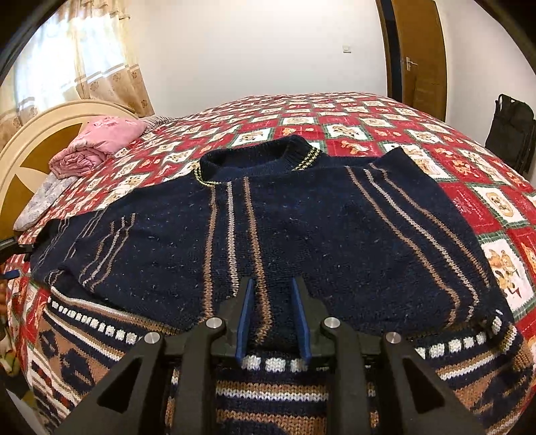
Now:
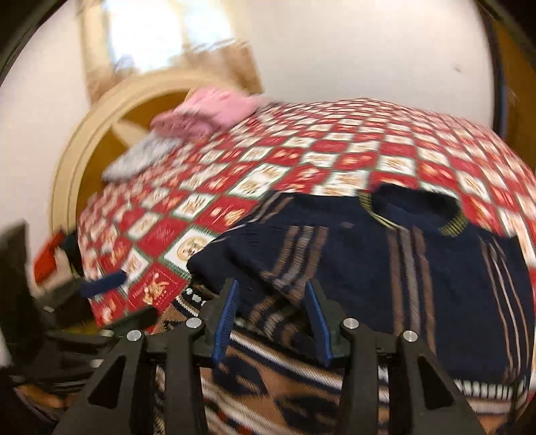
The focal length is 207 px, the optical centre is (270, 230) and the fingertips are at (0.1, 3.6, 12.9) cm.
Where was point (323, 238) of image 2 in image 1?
[132, 223]
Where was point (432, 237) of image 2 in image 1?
[266, 180]
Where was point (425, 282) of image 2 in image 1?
[251, 227]
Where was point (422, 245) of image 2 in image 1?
[249, 191]
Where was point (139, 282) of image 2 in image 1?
[32, 309]
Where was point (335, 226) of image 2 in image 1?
[153, 207]
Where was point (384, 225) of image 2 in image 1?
[209, 188]
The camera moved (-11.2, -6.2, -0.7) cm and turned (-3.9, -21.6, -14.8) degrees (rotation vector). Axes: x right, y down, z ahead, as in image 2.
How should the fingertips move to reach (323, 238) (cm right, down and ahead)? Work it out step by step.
In image 1: (132, 223)
Lens distortion: too large to triangulate
Estimated depth: about 24.2 cm
Right of the camera: about 6.4 cm
Down from the camera: about 0.9 cm
Offset = (right, down, depth) - fingertips = (6.4, 0.9, 24.2) - (0.1, 3.6, 12.9) = (6.3, -2.7, 11.3) cm
Between the fingers? no
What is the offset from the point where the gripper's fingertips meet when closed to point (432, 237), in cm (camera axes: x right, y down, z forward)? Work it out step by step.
In image 1: (266, 180)
Lens distortion: too large to triangulate
Estimated depth: about 19.1 cm
Right of the camera: about 19.5 cm
Down from the camera: about 0.8 cm
Offset = (right, down, depth) - fingertips = (19.5, 0.8, 19.1) - (0.1, 3.6, 12.9) = (19.4, -2.8, 6.2) cm
Between the fingers? no
